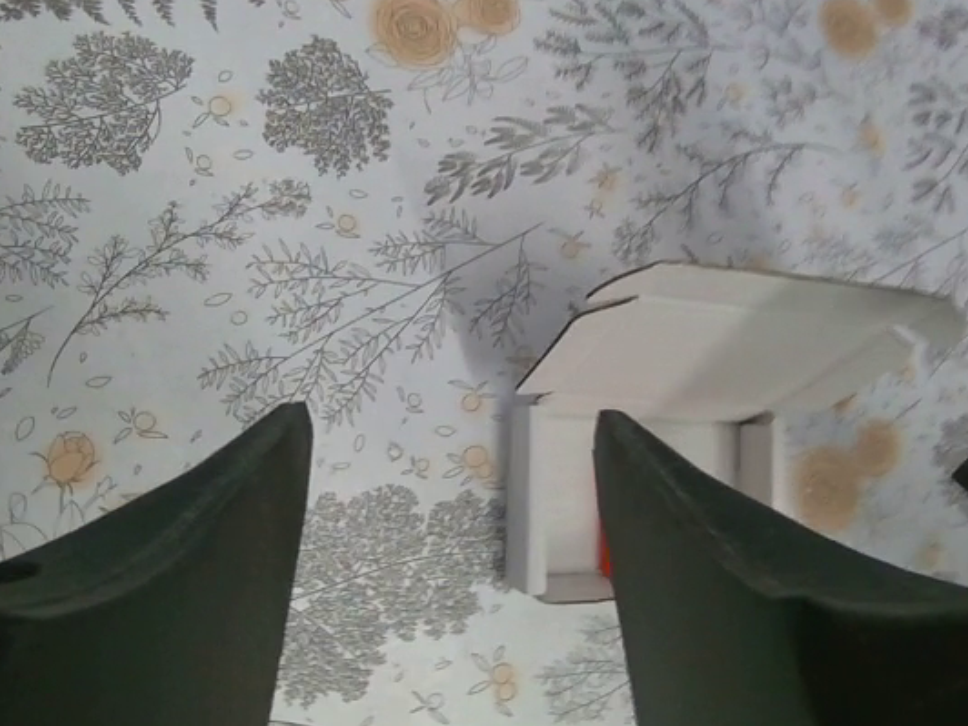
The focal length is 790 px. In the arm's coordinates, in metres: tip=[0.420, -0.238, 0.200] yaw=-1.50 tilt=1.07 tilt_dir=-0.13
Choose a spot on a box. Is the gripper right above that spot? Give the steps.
Box: at (703, 346)
Going straight down, the gripper lands at: (307, 435)
Gap right in the image ~ 0.143 m
Gap up in the image ~ 0.035 m
Image right, in the arm's axes = (cos(yaw), sin(yaw)) = (cos(-1.50), sin(-1.50)) = (0.071, -0.997)
Image up, in the arm's axes = (-sin(yaw), cos(yaw)) = (0.997, 0.071)
Move = gap right * image right + gap up * image up = 0.143 * (0.071, -0.997) + 0.035 * (0.997, 0.071) = (0.045, -0.140) m
Goal = tip + move = (0.420, -0.238) + (0.045, -0.140) = (0.465, -0.378) m
Distance to move = sqrt(0.045**2 + (-0.140)**2) = 0.147 m
Lined up (within 0.02 m)? 0.147 >= 0.02, so no
